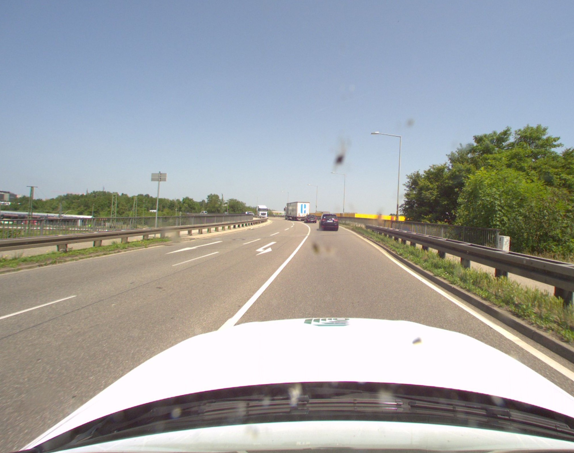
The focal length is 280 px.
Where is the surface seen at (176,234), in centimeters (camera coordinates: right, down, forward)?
(-702, 45, 1932)

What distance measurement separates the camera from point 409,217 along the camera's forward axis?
856 inches

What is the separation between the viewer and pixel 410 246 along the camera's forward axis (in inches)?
387

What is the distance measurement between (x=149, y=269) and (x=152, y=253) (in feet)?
11.5

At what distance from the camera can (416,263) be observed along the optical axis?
735 centimetres

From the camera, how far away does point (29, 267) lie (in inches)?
349

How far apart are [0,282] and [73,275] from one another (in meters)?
1.23

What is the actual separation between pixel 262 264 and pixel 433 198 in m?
16.6

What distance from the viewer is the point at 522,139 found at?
1998 centimetres

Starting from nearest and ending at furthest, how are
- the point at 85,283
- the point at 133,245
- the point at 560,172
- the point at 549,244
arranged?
the point at 85,283 → the point at 549,244 → the point at 133,245 → the point at 560,172

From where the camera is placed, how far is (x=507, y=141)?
20.0m

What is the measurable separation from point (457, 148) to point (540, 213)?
14.0 metres

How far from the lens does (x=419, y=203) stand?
2370 cm

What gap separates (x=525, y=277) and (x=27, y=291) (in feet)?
29.8

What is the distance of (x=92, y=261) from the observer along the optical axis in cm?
997

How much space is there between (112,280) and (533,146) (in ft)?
94.5

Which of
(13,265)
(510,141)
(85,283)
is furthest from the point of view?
(510,141)

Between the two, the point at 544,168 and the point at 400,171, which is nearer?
the point at 544,168

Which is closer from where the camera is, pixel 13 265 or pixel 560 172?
pixel 13 265

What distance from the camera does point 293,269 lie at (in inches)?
311

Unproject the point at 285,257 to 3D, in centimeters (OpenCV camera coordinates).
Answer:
(0, 109, 1020)

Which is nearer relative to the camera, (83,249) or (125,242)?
(83,249)

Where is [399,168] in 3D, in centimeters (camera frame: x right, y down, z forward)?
(996, -508, 2318)
